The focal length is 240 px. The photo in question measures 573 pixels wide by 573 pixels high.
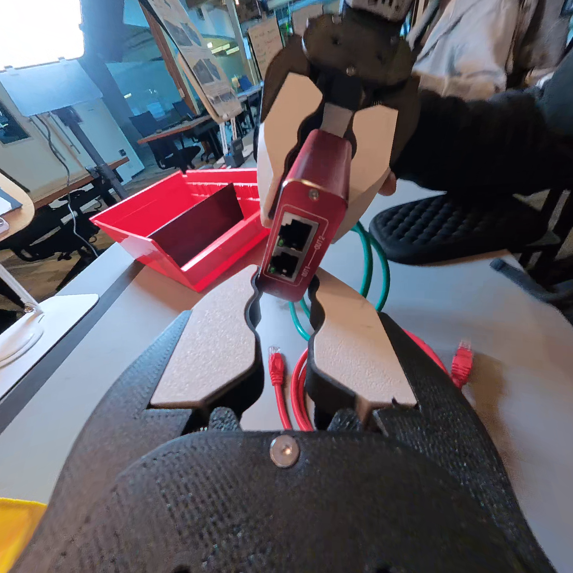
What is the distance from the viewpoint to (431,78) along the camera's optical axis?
0.717 metres

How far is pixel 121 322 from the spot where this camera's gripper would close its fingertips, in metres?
0.336

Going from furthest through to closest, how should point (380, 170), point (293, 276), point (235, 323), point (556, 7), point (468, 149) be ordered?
point (556, 7)
point (468, 149)
point (380, 170)
point (293, 276)
point (235, 323)

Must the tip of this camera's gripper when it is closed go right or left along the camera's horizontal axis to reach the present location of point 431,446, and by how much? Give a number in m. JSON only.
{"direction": "right", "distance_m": 0.033}

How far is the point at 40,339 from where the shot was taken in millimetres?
378

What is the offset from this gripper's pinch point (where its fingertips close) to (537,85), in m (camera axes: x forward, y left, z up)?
(0.135, -0.291, 0.225)

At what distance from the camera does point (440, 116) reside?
0.244 metres

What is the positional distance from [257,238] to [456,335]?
30.9cm

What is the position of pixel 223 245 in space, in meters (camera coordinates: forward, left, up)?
(0.351, 0.093, 0.059)

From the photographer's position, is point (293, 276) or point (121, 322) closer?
point (293, 276)

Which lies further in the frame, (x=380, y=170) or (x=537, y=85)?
(x=537, y=85)

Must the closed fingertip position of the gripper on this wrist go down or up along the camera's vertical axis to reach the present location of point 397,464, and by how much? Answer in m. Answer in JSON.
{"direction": "down", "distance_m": 0.045}

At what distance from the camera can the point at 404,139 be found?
0.145 metres

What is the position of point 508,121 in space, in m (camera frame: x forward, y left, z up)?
(0.254, -0.235, 0.174)

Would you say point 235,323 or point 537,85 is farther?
point 537,85

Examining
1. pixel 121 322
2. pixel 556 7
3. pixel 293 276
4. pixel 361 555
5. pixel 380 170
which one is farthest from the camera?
pixel 556 7

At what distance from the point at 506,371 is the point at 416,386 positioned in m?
0.179

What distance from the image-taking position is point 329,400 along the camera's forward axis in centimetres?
7.1

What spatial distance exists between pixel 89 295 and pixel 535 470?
59.8 cm

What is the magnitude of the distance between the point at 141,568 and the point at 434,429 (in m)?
0.061

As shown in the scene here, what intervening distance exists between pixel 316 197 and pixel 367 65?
131mm

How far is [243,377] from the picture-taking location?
0.226 feet

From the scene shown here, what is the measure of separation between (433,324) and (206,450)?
235mm

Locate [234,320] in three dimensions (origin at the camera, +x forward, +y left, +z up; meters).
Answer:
(0.090, 0.019, -0.013)

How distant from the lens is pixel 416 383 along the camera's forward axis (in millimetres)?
68

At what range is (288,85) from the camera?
0.145 metres

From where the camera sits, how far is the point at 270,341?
10.36 inches
